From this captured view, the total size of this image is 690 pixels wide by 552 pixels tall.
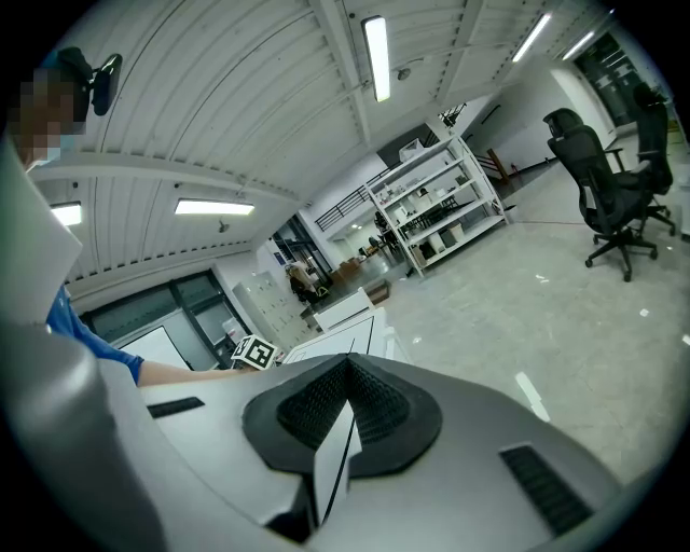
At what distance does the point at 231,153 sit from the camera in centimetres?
136.2

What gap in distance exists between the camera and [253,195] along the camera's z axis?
7.601 ft

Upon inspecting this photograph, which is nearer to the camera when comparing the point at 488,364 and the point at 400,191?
the point at 488,364

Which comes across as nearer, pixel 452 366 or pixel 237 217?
pixel 452 366

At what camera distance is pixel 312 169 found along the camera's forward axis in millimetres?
2656

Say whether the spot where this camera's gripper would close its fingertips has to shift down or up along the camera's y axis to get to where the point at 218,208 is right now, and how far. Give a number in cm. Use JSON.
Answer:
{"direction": "up", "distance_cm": 86.5}

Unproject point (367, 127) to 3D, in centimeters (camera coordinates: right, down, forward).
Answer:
(30.2, -232.9, 205.3)

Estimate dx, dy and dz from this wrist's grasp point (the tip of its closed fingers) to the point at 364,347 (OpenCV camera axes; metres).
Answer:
(0.059, 0.170, 0.367)

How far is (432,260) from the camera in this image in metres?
2.46

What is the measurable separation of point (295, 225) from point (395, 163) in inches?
152.83

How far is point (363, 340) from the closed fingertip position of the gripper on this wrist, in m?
0.45

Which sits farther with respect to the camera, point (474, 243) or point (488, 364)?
point (474, 243)

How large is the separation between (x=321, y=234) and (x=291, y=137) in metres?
3.00

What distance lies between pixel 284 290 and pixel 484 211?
15.916ft

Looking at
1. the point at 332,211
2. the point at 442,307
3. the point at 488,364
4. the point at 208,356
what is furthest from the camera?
the point at 332,211

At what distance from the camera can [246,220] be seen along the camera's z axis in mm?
2802

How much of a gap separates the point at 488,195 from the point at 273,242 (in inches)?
203.72

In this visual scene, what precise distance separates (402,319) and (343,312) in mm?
1228

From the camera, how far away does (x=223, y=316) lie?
270.1 centimetres

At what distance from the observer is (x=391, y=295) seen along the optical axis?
2.70 meters

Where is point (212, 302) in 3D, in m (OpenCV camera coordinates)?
(-2.645, 0.541, 2.640)

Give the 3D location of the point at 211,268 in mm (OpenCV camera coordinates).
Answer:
(-2821, -122, 2807)

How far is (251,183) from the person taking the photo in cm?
195.1

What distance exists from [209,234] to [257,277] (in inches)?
48.03

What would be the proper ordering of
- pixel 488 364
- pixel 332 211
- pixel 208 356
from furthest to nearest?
pixel 332 211
pixel 208 356
pixel 488 364

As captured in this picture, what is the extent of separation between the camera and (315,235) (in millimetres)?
4623

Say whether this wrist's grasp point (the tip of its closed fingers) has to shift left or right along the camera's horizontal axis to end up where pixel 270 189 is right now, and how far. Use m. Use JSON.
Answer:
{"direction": "left", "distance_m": 1.262}
